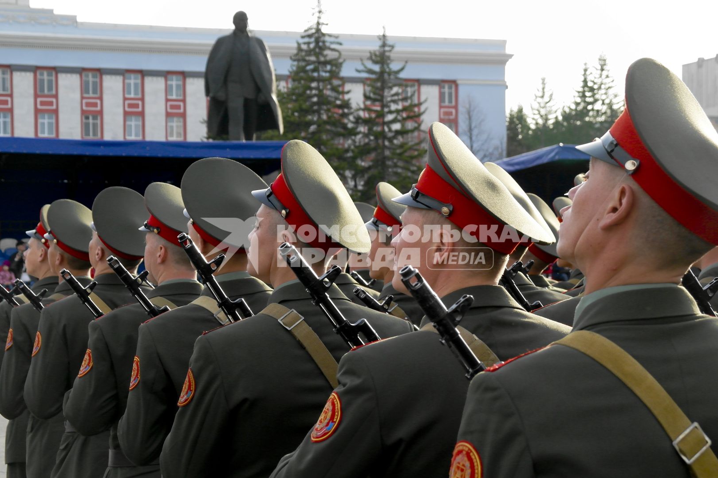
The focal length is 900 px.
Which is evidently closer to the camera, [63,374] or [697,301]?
[697,301]

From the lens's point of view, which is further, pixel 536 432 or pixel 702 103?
pixel 702 103

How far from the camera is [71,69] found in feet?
173

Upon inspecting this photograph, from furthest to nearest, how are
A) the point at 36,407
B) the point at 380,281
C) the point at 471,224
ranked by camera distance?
the point at 380,281 > the point at 36,407 > the point at 471,224

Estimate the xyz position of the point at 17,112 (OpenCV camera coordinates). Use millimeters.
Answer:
(-20126, -7441, 53164)

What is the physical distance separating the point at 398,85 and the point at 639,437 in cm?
4093

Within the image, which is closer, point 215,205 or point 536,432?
point 536,432

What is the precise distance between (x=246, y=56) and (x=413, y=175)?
25.4m

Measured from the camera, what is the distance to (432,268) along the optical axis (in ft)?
8.26

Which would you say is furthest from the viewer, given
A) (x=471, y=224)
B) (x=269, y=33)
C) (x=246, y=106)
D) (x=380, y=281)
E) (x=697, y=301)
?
(x=269, y=33)

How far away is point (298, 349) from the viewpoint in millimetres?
2724

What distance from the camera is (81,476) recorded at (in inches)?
171

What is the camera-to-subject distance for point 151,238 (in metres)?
4.14

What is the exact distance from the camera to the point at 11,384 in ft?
16.2

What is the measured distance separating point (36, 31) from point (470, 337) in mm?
54787

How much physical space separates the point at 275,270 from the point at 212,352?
444 mm

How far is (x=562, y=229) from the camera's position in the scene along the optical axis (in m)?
1.83

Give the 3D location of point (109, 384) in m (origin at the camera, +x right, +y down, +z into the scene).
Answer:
(-1.04, 0.61, 3.76)

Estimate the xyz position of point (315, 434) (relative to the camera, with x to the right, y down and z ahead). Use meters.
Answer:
(-0.10, 0.46, 2.10)

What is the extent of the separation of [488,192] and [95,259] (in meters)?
2.98

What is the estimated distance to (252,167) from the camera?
1496 cm

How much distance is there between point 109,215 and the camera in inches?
189

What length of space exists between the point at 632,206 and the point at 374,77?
4496 centimetres
